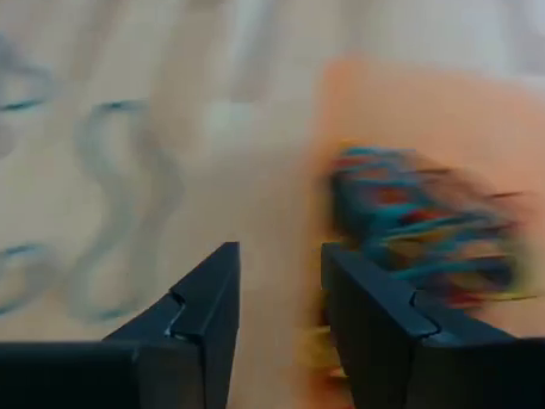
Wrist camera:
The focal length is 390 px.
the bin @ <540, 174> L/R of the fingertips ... Right
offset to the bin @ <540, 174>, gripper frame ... 18.8 cm right, 2.4 cm down, 15.9 cm forward
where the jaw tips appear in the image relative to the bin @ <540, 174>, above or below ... Below
